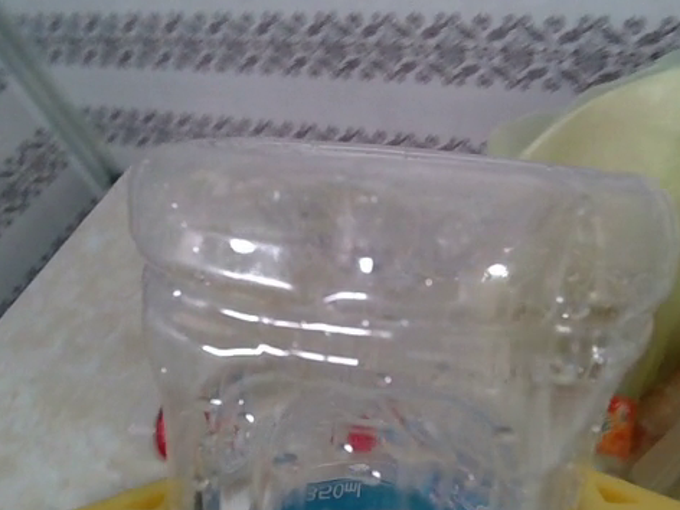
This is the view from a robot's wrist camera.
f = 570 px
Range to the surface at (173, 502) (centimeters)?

7.7 centimeters

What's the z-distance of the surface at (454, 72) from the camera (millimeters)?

528 millimeters

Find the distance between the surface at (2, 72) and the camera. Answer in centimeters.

76.2 centimeters

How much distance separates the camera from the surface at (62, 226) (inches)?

34.4 inches

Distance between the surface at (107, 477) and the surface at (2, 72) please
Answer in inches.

21.2 inches

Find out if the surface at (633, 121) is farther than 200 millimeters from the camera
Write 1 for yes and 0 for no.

1

